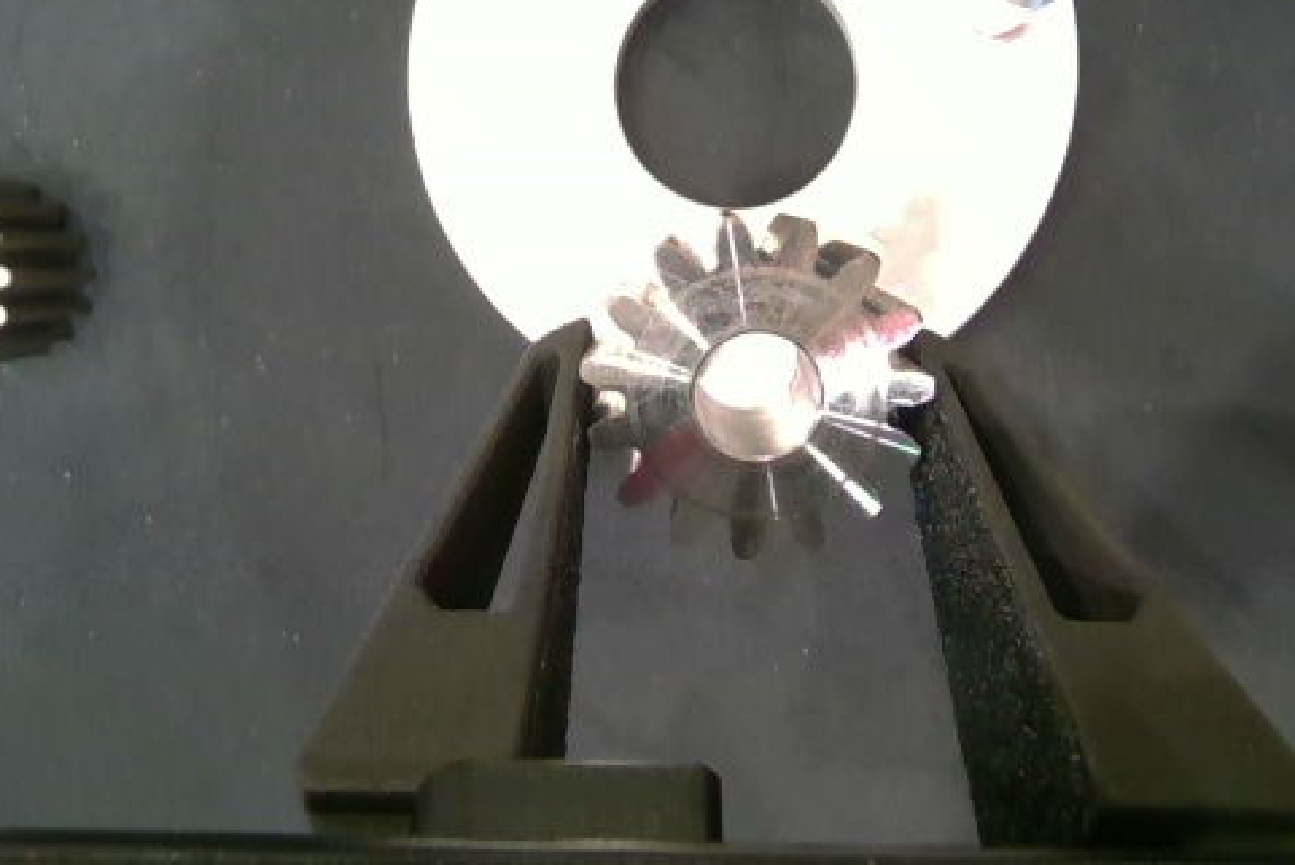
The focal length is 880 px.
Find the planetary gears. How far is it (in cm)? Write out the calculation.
Position in the image: (749, 394)
Opposite edges: (606, 305), (904, 454)
Apparent size = sqrt((904 - 606)^2 + (454 - 305)^2) = 333 px
Real size ≈ 4.0 cm
Depth = focal length * real size / apparent size = 880 * 4.0 / 333 = 10.6 cm
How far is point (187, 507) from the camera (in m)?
0.209
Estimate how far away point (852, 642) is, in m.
0.208
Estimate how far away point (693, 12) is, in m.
0.184
